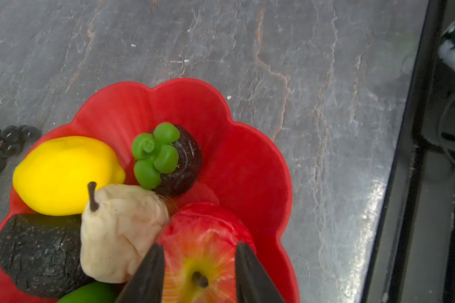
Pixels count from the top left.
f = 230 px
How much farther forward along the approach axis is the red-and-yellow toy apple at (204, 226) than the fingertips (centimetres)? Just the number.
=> 3.0
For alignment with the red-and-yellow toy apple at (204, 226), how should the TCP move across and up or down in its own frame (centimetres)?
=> right: 0.2; down: 2.2
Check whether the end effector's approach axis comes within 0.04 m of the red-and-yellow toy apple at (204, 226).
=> Yes
